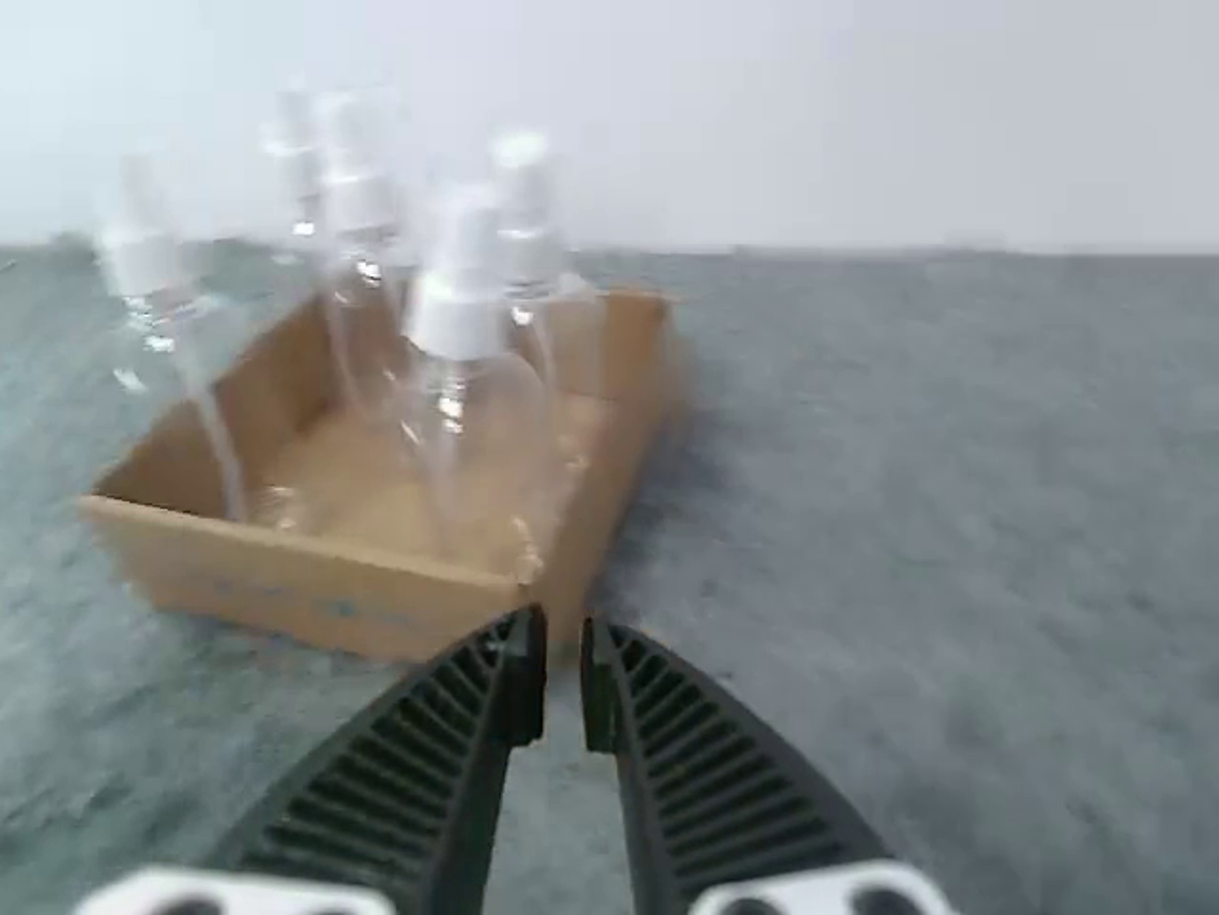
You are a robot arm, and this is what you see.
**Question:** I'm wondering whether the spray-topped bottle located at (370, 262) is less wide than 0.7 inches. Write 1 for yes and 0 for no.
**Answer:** 0

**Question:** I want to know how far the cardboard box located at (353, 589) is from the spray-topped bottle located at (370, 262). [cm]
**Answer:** 11.9 centimeters.

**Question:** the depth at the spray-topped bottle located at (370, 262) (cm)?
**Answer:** 31.2 centimeters.

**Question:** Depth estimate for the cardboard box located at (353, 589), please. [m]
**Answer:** 0.275 meters.

